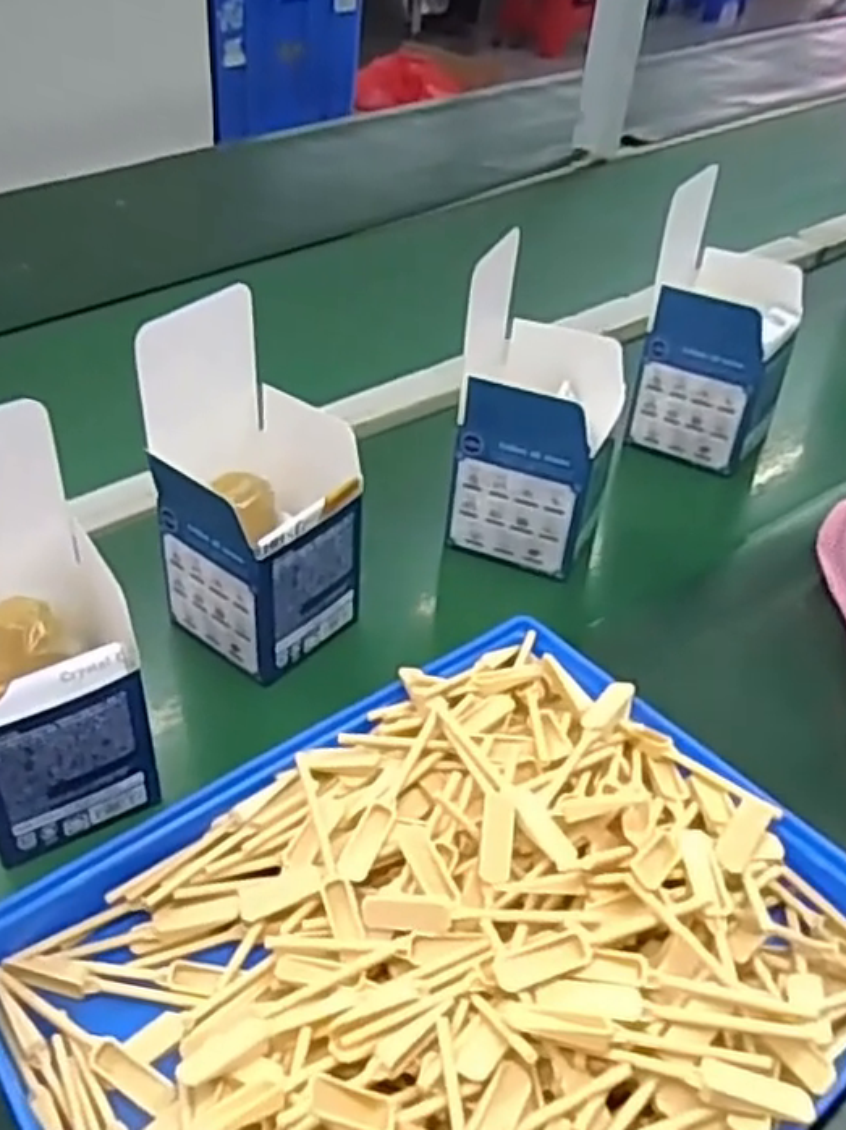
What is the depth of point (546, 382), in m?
0.570
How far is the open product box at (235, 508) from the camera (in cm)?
54.0
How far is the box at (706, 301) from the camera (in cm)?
70.6
